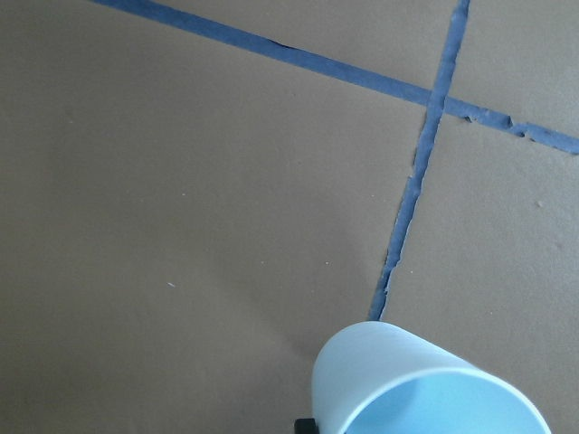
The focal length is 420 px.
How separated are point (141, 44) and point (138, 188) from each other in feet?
0.260

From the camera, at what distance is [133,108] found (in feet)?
0.762

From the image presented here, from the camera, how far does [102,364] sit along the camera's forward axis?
23.5 cm

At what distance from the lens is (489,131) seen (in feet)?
0.828

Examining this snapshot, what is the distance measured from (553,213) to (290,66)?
0.183 meters

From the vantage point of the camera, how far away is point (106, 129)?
231 mm

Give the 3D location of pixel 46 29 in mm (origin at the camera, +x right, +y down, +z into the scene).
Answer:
(-132, -103, 226)

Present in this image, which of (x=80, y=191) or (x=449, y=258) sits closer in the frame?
(x=80, y=191)

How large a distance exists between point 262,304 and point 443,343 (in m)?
0.113

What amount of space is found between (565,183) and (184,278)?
9.34 inches

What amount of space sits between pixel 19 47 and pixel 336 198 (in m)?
0.192

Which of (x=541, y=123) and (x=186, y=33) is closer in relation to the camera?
(x=186, y=33)

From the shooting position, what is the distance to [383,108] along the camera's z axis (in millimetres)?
245

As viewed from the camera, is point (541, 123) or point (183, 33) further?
point (541, 123)

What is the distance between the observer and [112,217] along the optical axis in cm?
23.3

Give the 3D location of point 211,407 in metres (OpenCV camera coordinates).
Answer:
(-0.045, 0.108, 0.241)

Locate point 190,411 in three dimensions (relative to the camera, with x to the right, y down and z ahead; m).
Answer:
(-0.057, 0.110, 0.240)

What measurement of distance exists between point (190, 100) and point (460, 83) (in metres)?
0.158

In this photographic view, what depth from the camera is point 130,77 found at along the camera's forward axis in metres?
0.231

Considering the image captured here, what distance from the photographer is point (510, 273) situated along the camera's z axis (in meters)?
0.257

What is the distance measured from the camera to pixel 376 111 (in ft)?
0.804
